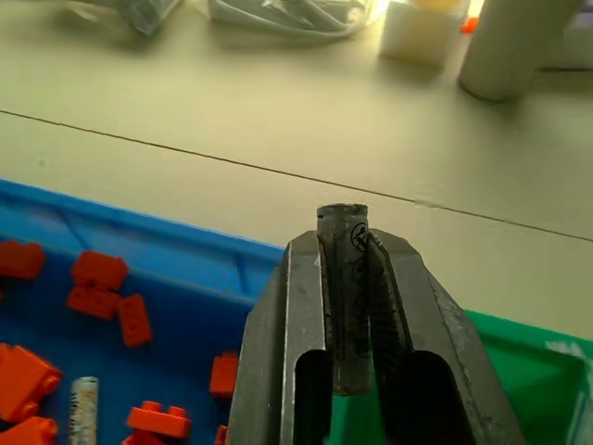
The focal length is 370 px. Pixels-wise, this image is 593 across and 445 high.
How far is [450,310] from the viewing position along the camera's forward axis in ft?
0.213

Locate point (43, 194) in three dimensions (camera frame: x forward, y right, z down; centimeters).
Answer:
(21.3, -14.6, -1.6)

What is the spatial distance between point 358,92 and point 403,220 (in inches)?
6.07

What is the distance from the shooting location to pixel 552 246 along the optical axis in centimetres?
26.4

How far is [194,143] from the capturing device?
12.53 inches

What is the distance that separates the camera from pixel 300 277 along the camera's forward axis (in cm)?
7.0

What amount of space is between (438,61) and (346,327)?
0.384 m

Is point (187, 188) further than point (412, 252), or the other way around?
point (187, 188)

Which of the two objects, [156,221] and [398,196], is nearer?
[156,221]

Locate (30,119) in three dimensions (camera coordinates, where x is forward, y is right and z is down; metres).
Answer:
(0.332, -0.241, -0.095)

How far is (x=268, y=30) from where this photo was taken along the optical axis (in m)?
0.409

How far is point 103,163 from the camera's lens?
0.302 meters

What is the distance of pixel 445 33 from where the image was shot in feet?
1.195

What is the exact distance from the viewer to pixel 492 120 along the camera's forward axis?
34.0 centimetres

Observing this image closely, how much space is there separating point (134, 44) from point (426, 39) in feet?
1.030

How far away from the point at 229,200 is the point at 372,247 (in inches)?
8.30

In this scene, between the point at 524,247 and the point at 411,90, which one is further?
the point at 411,90

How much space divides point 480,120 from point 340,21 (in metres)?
0.186

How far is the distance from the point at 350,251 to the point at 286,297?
28mm

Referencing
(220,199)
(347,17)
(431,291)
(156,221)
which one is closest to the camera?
(431,291)

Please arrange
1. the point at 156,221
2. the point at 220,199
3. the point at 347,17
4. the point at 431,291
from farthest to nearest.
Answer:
the point at 347,17 → the point at 220,199 → the point at 156,221 → the point at 431,291

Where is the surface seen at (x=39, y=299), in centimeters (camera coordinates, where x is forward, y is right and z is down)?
(23.5, -16.4, 5.1)

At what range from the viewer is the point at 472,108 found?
1.148ft
